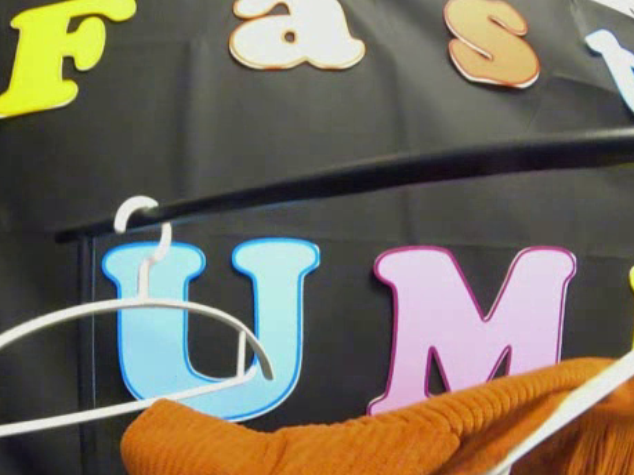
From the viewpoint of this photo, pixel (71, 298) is 592 millimeters away.
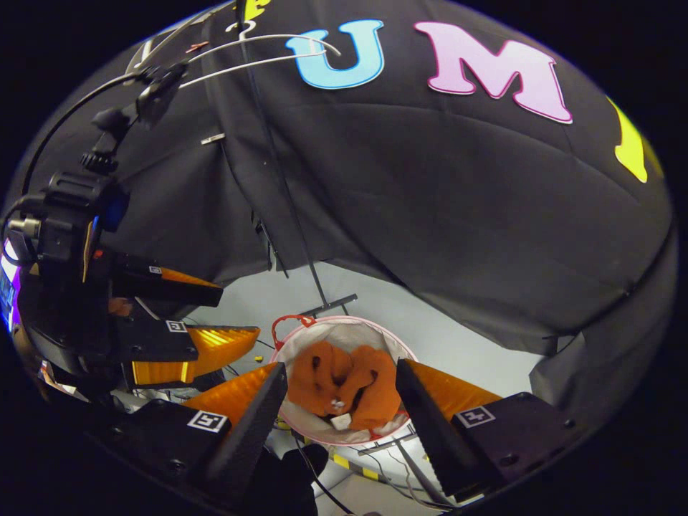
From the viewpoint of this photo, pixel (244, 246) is 1198 millimeters away.
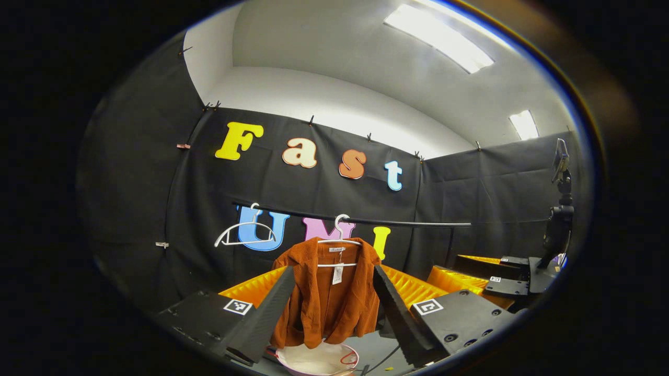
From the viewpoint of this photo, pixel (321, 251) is 489 millimeters away.
